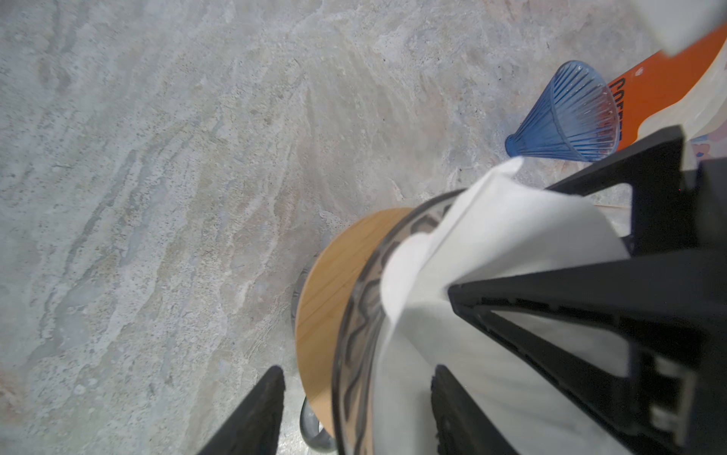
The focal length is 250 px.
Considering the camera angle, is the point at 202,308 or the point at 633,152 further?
the point at 202,308

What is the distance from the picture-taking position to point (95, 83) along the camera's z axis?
0.640 ft

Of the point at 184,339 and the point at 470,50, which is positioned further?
the point at 470,50

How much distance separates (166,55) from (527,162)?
1.297 ft

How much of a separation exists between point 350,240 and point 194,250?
145 millimetres

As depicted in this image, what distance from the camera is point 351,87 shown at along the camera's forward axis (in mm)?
260

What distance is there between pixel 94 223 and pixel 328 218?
6.75 inches

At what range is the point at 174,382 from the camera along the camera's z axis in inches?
7.39

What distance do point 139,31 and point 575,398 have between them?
0.351m

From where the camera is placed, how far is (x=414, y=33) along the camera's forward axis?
293mm

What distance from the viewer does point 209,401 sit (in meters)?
0.192

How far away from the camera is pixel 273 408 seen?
0.081 m

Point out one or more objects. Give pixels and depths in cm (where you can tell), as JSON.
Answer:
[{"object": "dripper", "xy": [355, 338]}, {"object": "wooden collar", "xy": [322, 307], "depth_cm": 12.1}, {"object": "coffee filter", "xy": [492, 256]}]

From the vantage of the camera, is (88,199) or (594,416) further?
(88,199)

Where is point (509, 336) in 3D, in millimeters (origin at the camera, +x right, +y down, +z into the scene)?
(63, 40, 106)

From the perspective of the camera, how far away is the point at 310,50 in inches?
9.90

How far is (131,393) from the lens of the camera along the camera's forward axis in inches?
7.06

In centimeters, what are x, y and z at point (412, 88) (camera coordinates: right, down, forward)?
(6.1, -14.9, 28.3)
